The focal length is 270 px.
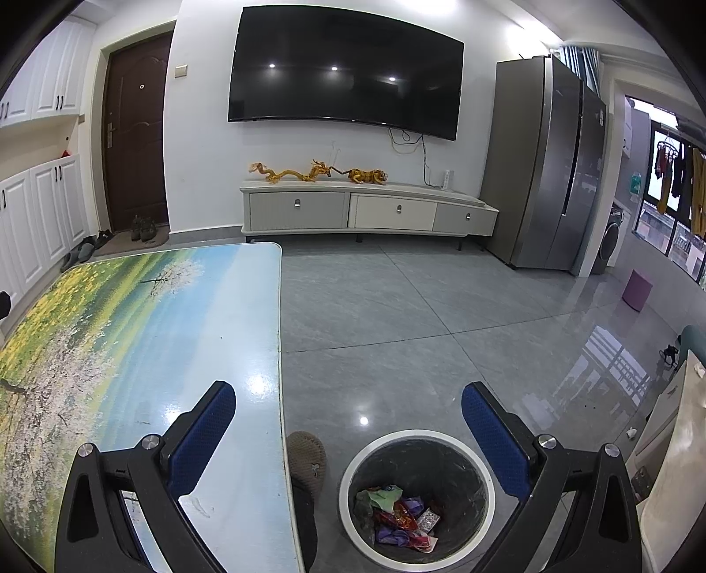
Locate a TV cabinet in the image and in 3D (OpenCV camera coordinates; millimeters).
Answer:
[366,212], at (114, -588, 1610)

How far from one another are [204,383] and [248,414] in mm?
61

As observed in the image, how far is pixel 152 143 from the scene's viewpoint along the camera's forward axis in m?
1.588

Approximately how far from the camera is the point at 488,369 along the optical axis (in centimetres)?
92.7

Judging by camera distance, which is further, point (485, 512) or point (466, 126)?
point (466, 126)

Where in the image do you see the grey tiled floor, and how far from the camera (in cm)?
[419,318], 116.8 cm

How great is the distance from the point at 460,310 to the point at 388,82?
151.1cm

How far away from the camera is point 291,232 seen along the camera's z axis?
1561 millimetres

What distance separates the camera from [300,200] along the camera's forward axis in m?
1.460

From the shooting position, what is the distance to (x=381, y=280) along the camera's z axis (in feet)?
4.612

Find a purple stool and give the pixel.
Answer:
(638, 289)

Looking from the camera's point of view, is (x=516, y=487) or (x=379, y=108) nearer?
(x=516, y=487)

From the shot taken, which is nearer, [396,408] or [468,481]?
[468,481]

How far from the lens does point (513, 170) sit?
5.131 feet

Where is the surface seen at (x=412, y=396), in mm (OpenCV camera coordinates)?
(202, 283, 807)

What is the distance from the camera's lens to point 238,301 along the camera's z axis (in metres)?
0.347

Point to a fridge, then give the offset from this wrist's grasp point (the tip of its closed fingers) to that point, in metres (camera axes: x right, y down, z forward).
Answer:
[547, 176], offset (1.398, -0.951, 1.229)

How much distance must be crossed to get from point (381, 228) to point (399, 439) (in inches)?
58.43

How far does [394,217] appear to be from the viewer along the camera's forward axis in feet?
5.493

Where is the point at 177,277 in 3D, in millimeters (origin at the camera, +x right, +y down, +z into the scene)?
(-286, -50, 388)

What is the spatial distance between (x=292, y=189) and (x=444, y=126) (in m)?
1.200
